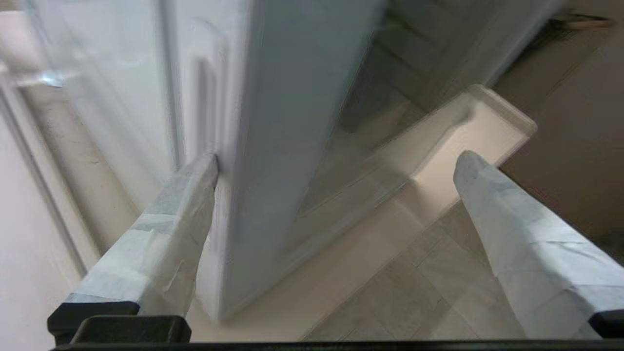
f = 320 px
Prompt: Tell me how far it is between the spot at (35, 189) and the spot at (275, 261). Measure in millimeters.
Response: 284 millimeters

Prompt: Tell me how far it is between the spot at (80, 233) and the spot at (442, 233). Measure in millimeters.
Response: 1637 millimeters

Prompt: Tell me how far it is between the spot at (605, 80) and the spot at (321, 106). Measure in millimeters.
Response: 2019 millimeters

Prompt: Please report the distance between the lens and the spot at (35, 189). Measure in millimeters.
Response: 359 millimeters

